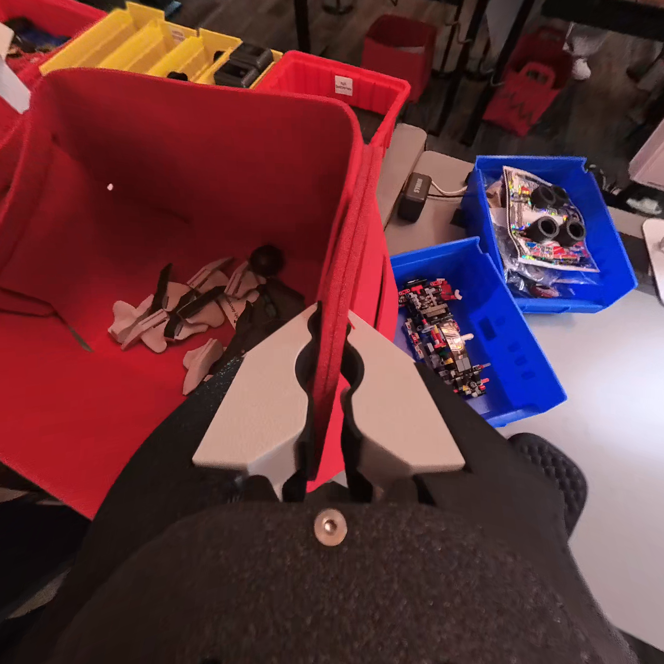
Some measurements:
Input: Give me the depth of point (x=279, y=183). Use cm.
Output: 31.5
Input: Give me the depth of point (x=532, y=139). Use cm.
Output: 172.8
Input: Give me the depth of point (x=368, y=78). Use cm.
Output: 56.3
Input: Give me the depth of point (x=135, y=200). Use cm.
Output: 43.3
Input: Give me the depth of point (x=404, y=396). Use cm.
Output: 8.1
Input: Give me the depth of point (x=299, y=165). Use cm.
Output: 27.7
